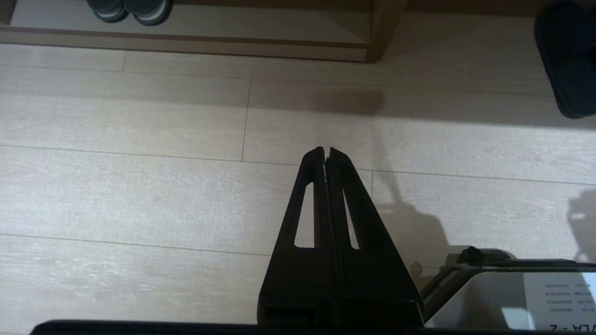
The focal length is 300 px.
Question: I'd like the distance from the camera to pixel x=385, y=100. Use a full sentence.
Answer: Pixel x=385, y=100 is at a depth of 0.681 metres.

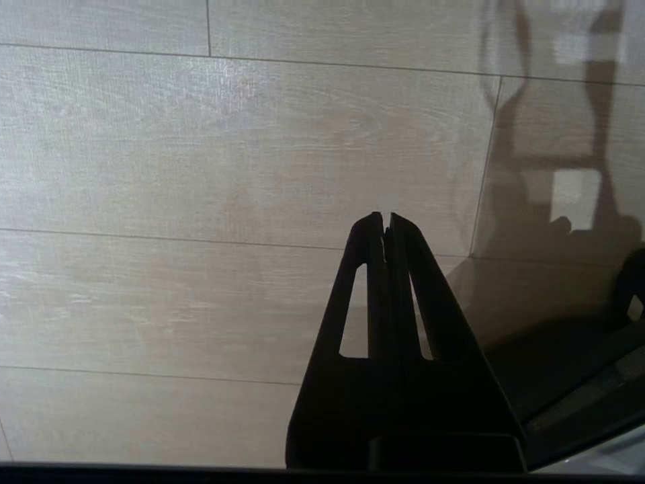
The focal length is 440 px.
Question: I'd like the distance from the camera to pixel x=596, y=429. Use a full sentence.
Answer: Pixel x=596, y=429 is at a depth of 0.287 metres.

